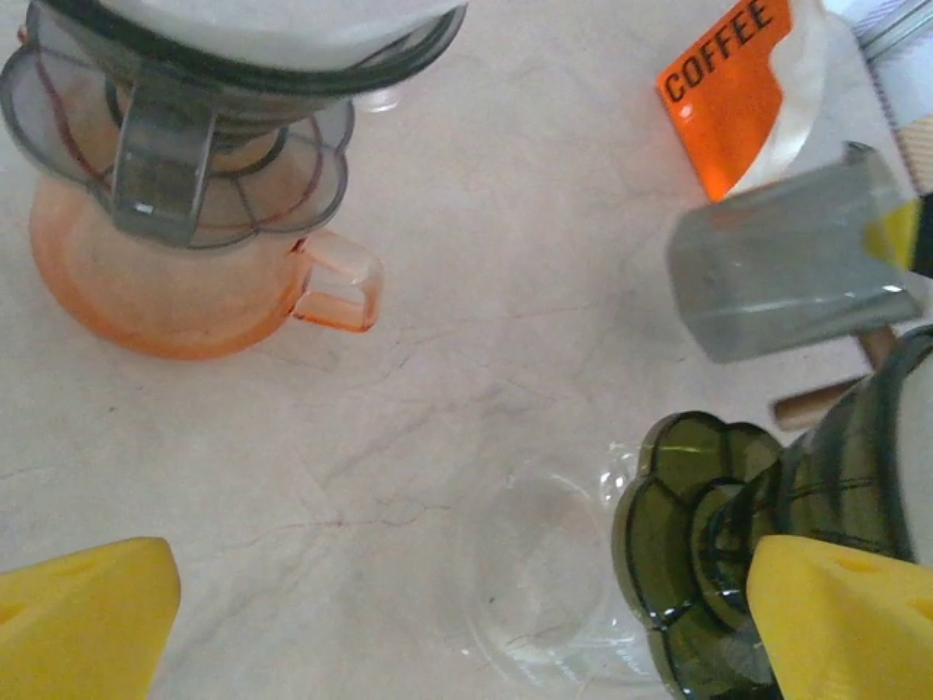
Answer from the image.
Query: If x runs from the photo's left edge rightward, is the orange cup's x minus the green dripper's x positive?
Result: no
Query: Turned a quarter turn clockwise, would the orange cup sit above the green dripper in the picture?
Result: yes
